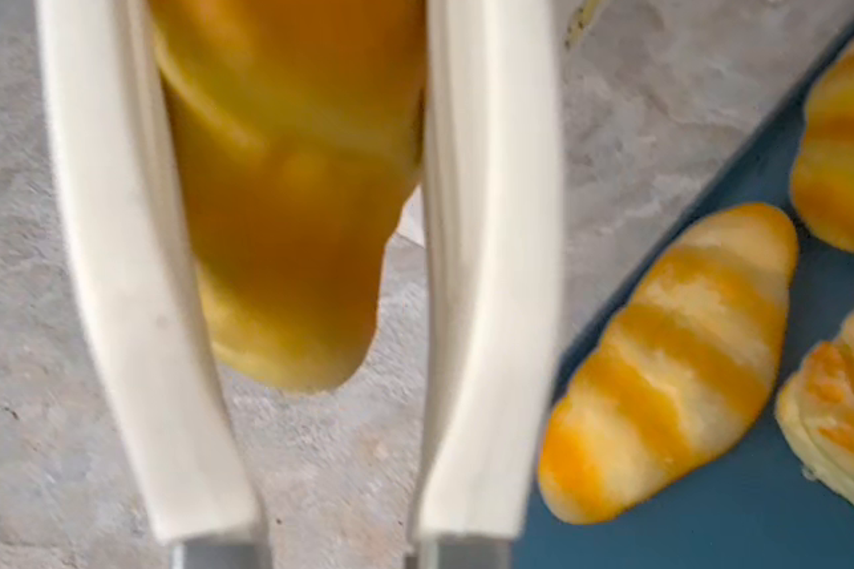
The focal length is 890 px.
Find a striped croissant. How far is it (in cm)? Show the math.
Position in the image: (668, 391)
Edges: (567, 521), (793, 226)
Size in the image = sqrt((793 - 567)^2 + (521 - 226)^2) = 372 px
Actual size: about 13.2 cm
Distance = focal length * actual size / size in the image = 890 * 13.2 / 372 = 31.6 cm
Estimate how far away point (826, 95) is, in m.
0.332
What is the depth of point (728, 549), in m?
0.329
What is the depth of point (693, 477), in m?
0.338
